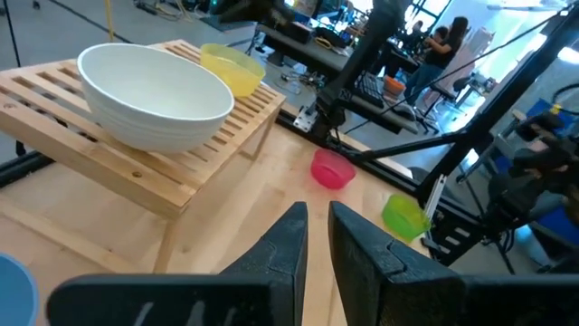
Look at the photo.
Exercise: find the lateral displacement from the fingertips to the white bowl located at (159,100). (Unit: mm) left by 172 millimetres
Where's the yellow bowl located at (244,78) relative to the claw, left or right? left
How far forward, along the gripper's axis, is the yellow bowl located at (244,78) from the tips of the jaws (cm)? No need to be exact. 43 centimetres
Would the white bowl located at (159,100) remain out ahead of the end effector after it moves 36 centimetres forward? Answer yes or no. no
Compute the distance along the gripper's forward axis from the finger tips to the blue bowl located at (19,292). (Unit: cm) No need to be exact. 11 centimetres
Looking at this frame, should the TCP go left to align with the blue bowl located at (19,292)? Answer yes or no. yes
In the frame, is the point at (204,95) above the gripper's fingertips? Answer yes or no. yes
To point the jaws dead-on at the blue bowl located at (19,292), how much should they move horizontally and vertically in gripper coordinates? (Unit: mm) left by 262 millimetres and down by 146 millimetres
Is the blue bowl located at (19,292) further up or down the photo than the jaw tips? down
